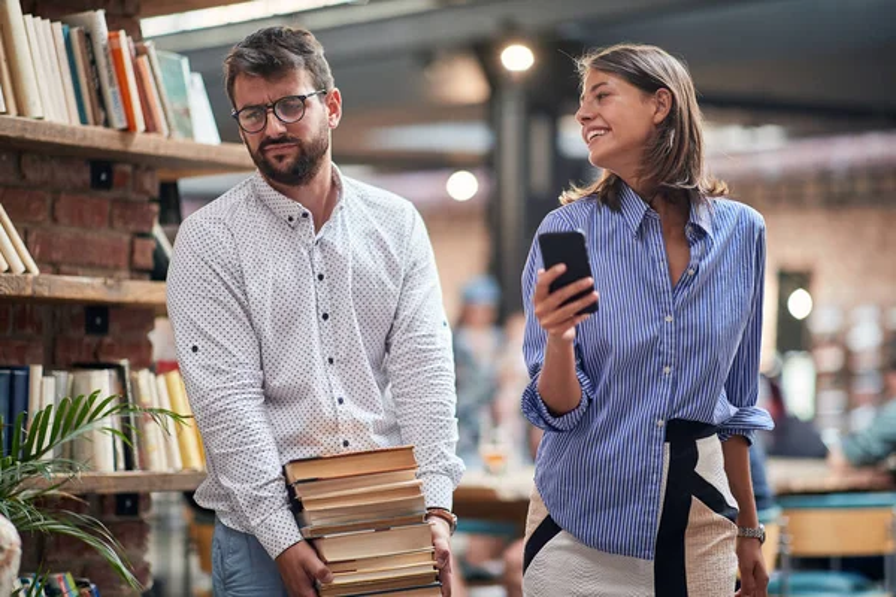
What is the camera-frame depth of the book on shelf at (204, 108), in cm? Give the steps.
Opposite edges: (191, 72), (209, 144)
Physical size across the line of sight ≈ 19.9 cm
Size in pixels = √((209 − 191)² + (144 − 72)²) = 74 px
Focal length ≈ 1260 px
Depth = focal length × physical size / size in pixels = 1260 × 19.9 / 74 = 338.8 cm
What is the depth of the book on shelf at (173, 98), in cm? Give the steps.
Opposite edges: (170, 51), (182, 138)
Physical size across the line of sight ≈ 22.9 cm
Size in pixels = √((182 − 170)² + (138 − 51)²) = 88 px
Depth = focal length × physical size / size in pixels = 1260 × 22.9 / 88 = 327.9 cm
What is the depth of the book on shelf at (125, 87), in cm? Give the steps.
Opposite edges: (116, 31), (139, 132)
Physical size across the line of sight ≈ 25.9 cm
Size in pixels = √((139 − 116)² + (132 − 31)²) = 104 px
Depth = focal length × physical size / size in pixels = 1260 × 25.9 / 104 = 313.8 cm
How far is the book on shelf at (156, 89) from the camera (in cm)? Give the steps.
Opposite edges: (144, 41), (168, 136)
Physical size across the line of sight ≈ 25.1 cm
Size in pixels = √((168 − 144)² + (136 − 41)²) = 98 px
Depth = focal length × physical size / size in pixels = 1260 × 25.1 / 98 = 322.7 cm
